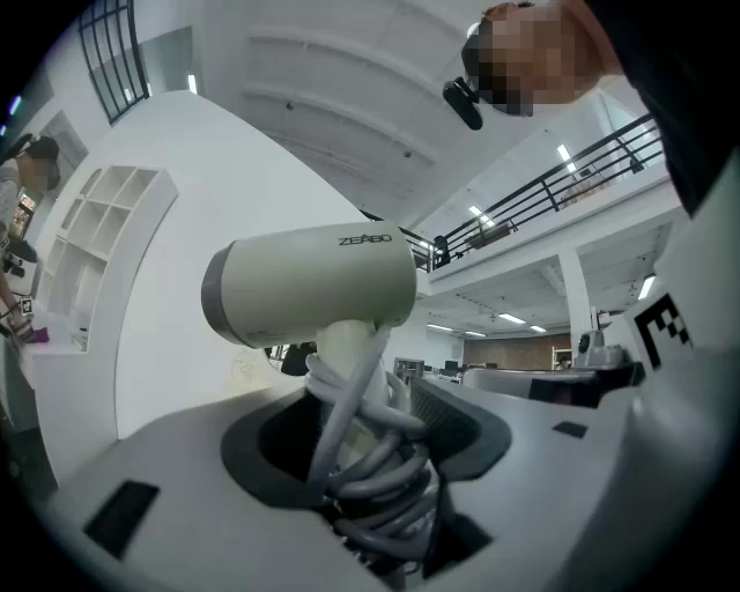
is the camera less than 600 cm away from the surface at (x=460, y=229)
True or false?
true
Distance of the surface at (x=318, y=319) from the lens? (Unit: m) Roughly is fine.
0.10 m
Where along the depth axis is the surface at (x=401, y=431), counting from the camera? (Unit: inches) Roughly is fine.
3 in
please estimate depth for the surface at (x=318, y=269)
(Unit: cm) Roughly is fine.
10 cm
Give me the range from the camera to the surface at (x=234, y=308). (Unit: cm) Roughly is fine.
9 cm
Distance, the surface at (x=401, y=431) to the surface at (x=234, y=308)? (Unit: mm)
122 mm
